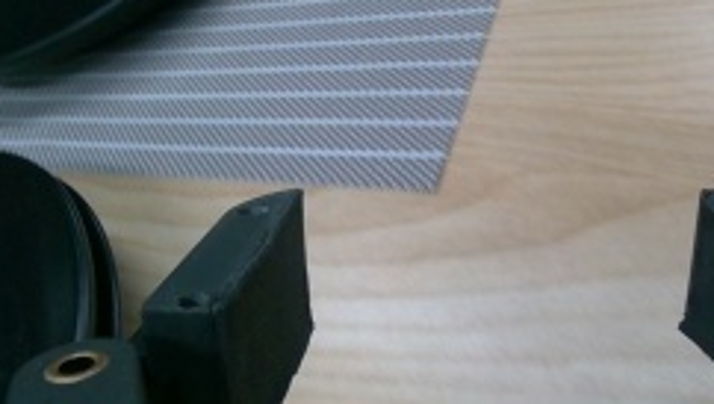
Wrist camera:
How much more distant than the spot at 570,390 is the spot at 296,78? Reply in plain English.
Answer: About 105 mm further away.
Where along the depth axis is the spot at 609,210, counting from the camera? Reply in plain English.
Answer: Somewhere near 158 mm.
Tell me the distance from the viewpoint to the spot at 81,1. Reply in plain English.
Answer: 343 mm from the camera.
Which of the spot at 255,355 and the spot at 482,352 is at the greater distance from the camera? Reply in plain English.
Answer: That would be the spot at 482,352.
how far away is the spot at 57,148 from the camera in this shot
Reply in plain English.
Answer: Estimated at 286 mm.
How far is the spot at 296,78 located from the spot at 570,390? Reply in plain English.
Answer: Looks like 154 mm.
Now find how far the spot at 255,355 is from the spot at 57,148. Reply in plain English.
Answer: Around 237 mm.
